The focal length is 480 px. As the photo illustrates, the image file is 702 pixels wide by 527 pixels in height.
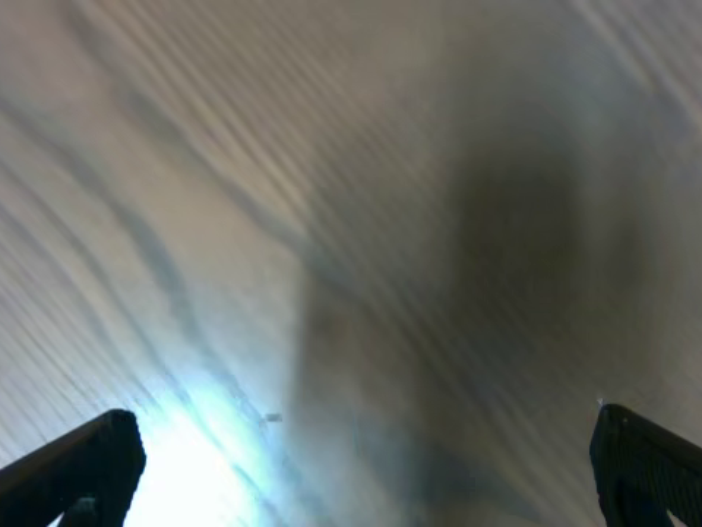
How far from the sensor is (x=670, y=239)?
0.228 metres

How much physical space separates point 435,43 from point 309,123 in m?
0.076

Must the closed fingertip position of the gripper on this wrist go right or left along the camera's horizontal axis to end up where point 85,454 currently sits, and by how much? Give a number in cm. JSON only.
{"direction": "left", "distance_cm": 4.4}

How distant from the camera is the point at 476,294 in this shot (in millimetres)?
218

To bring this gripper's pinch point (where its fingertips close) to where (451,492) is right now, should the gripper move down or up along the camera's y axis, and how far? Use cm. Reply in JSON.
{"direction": "down", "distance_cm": 6.6}

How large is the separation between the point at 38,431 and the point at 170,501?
6.3 centimetres

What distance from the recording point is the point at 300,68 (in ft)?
0.754

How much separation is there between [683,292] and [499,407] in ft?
0.351

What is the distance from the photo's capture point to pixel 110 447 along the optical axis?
0.085m

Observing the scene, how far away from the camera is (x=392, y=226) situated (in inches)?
8.70

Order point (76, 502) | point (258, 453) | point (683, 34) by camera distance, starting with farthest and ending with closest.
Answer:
1. point (683, 34)
2. point (258, 453)
3. point (76, 502)

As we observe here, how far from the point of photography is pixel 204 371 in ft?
0.677

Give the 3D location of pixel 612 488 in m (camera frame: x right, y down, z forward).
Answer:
(0.049, 0.042, 0.088)

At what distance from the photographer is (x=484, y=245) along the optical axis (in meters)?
0.222

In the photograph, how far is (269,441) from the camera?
0.204m

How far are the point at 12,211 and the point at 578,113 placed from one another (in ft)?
0.889

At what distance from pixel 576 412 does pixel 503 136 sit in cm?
13.3

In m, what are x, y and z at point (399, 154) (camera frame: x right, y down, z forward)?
(0.023, -0.052, 0.226)

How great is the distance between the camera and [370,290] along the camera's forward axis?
216 millimetres

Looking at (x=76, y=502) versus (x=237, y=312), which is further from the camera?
(x=237, y=312)

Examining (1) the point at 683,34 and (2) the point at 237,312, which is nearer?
(2) the point at 237,312

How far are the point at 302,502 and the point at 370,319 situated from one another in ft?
0.272

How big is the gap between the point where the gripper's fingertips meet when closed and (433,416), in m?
0.124

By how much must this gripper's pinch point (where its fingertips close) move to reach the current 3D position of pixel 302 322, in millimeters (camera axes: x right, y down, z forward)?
(-22, -8, 117)

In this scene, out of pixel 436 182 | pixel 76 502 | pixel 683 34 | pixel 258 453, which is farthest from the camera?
pixel 683 34

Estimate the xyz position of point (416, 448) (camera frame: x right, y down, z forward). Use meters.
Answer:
(0.028, 0.081, 0.207)
